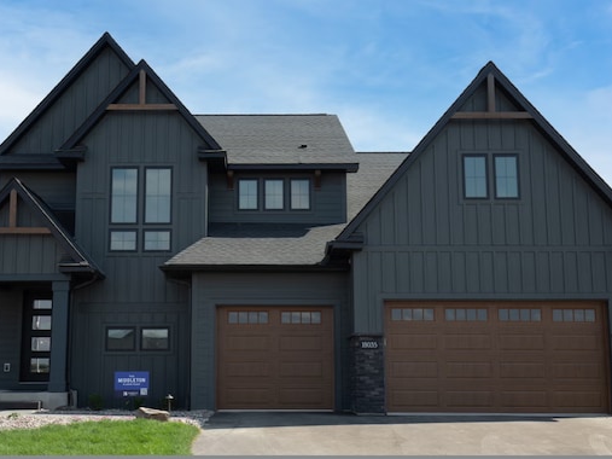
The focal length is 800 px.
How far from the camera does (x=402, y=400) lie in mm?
18307

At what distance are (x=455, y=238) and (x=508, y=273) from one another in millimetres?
1454

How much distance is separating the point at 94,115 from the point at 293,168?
214 inches

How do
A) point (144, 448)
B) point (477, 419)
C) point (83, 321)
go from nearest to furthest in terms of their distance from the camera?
point (144, 448) → point (477, 419) → point (83, 321)

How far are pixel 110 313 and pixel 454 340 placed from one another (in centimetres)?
863

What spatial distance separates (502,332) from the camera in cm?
1863

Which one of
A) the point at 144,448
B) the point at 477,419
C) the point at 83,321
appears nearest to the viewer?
the point at 144,448

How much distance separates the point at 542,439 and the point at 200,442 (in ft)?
19.3

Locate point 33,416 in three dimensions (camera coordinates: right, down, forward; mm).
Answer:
(-5531, 3782, 16094)

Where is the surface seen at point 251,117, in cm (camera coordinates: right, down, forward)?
(-174, -358, 2562)

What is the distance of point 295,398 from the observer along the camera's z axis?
19501 millimetres

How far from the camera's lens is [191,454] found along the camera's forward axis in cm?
1190

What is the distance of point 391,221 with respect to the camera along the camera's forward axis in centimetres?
1866

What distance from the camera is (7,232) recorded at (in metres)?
19.1

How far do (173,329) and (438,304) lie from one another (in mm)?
6757

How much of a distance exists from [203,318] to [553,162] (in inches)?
361

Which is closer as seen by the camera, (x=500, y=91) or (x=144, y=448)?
(x=144, y=448)

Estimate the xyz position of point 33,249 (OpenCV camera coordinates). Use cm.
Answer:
(-662, 48, 1927)

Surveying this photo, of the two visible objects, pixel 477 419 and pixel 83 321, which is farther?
pixel 83 321

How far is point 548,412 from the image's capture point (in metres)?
18.4

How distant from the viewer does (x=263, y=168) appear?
71.0ft

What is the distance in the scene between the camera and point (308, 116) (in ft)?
85.3
